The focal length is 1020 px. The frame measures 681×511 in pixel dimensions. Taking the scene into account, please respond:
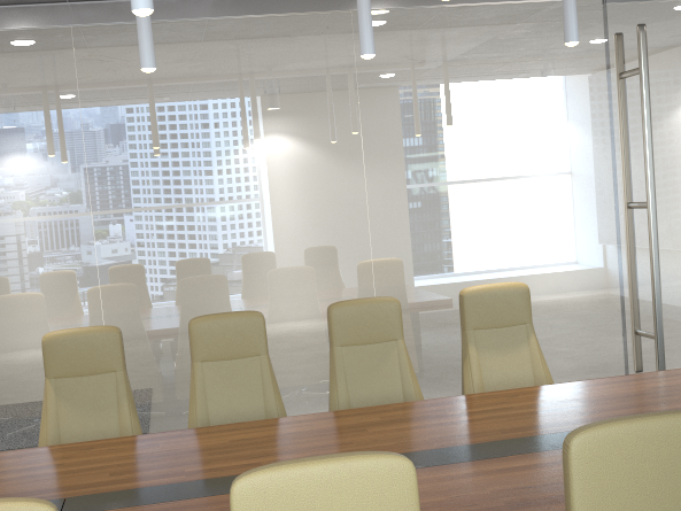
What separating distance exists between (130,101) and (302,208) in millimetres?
1445

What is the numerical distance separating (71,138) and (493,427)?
403cm

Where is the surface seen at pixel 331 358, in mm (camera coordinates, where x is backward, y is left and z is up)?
(-5833, 52, -594)

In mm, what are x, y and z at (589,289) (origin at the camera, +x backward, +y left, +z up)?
(-7954, -1953, -271)

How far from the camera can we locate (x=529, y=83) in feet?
25.6

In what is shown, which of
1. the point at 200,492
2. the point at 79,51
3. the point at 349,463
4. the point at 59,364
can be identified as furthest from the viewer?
the point at 79,51

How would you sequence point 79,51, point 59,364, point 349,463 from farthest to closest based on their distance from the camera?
1. point 79,51
2. point 59,364
3. point 349,463

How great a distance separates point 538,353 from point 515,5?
301 centimetres

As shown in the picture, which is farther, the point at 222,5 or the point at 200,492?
the point at 222,5

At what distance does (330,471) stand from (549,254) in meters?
5.85

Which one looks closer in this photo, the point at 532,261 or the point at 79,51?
the point at 79,51

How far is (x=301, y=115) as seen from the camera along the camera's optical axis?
24.7 feet

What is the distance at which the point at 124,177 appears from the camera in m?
7.31

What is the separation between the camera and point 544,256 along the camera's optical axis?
7881 millimetres

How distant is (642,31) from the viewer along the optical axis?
7737 mm

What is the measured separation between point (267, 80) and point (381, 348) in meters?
2.53

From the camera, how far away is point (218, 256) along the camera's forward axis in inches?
294

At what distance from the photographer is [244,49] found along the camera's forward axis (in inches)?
292

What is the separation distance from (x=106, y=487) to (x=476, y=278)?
422 centimetres

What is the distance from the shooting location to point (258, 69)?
7450 millimetres

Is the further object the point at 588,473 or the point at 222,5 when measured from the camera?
the point at 222,5

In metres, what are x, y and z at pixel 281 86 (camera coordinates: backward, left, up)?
(-7.48, 0.43, 1.23)

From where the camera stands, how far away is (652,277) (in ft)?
25.7
